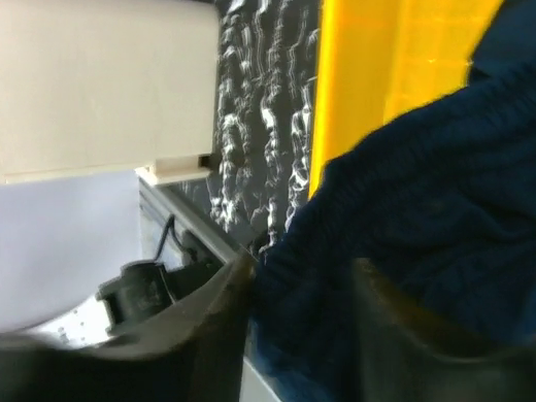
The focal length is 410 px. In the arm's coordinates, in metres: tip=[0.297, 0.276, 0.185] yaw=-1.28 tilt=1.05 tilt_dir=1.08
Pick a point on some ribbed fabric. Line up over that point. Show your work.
Ribbed fabric: pixel (488, 200)
Spot straight below the gripper: (300, 265)
Error right in the picture ≈ 0.024 m
Error up in the picture ≈ 0.017 m
Picture right, in the arm's axes = (cos(yaw), sin(yaw)) = (cos(-1.28), sin(-1.28)) = (0.287, -0.958)
Picture up, in the arm's axes = (-sin(yaw), cos(yaw)) = (0.958, 0.287)
Move = error right × picture right + error up × picture up = 0.024 × (0.287, -0.958) + 0.017 × (0.958, 0.287) = (0.023, -0.018) m
Goal = tip + move = (0.297, 0.276) + (0.023, -0.018) = (0.320, 0.258) m
Length of the move = √(0.023² + (-0.018)²) = 0.029 m
Lined up before moving (within 0.02 m)? 0.029 ≥ 0.02, so no
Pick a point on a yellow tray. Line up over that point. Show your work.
Yellow tray: pixel (405, 23)
Spot straight below the gripper: (300, 265)
Error right in the picture ≈ -0.079 m, after correcting for the viewing angle (in raw pixels, the point is right of the landing spot)
Error up in the picture ≈ 0.121 m
Picture right, in the arm's axes = (cos(yaw), sin(yaw)) = (cos(-1.28), sin(-1.28)) = (0.287, -0.958)
Picture up, in the arm's axes = (-sin(yaw), cos(yaw)) = (0.958, 0.287)
Move = error right × picture right + error up × picture up = -0.079 × (0.287, -0.958) + 0.121 × (0.958, 0.287) = (0.093, 0.110) m
Goal = tip + move = (0.297, 0.276) + (0.093, 0.110) = (0.390, 0.386) m
Length of the move = √(0.093² + 0.110²) = 0.144 m
Lined up before moving (within 0.02 m)? 0.144 ≥ 0.02, so no
